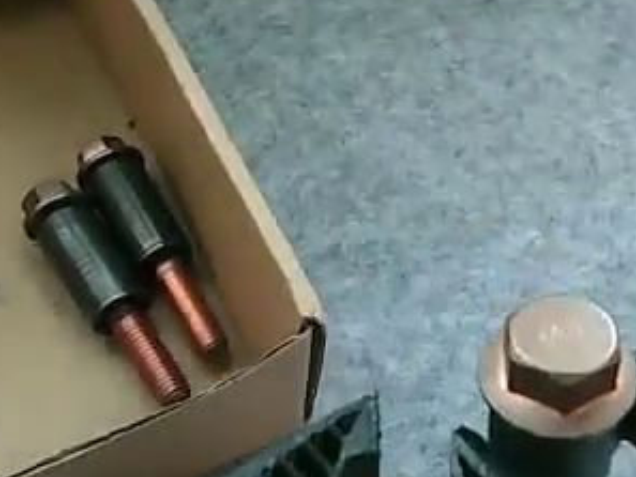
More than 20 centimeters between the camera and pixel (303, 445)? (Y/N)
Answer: N
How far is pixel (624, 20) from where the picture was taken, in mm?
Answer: Depth: 336 millimeters.
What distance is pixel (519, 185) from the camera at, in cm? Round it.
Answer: About 30 centimeters.
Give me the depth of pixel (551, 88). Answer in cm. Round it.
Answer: About 32 centimeters from the camera.
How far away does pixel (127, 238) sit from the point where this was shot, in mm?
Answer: Around 253 millimeters.
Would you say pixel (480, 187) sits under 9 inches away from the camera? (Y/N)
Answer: N
